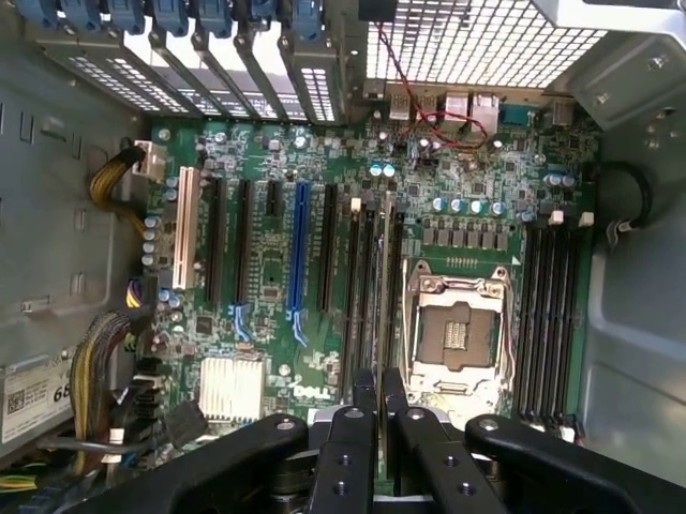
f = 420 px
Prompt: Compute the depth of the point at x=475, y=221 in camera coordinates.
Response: 29.8 centimetres

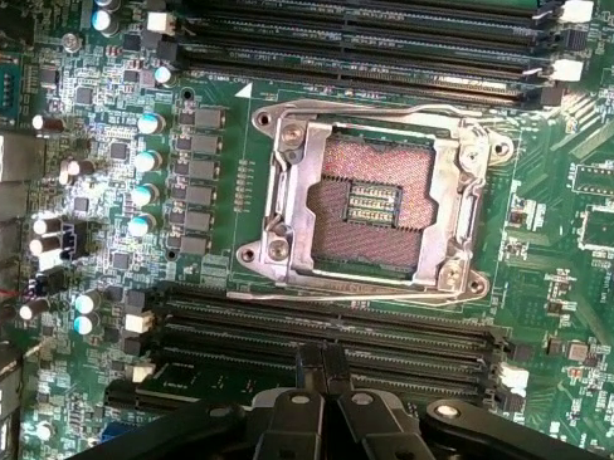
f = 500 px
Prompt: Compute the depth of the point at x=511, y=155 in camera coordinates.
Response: 19.5 centimetres

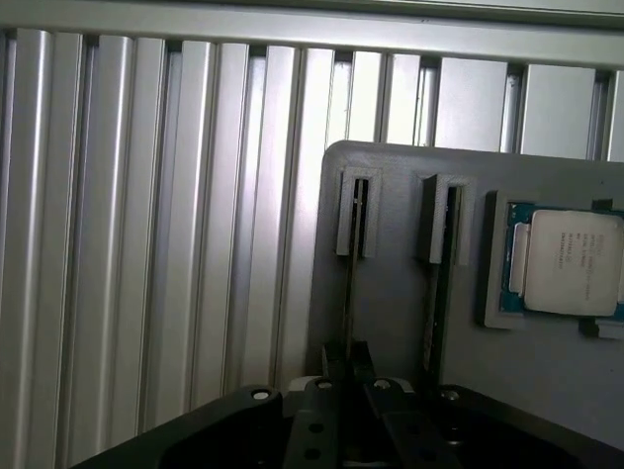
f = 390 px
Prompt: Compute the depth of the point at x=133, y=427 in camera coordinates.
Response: 18.5 centimetres

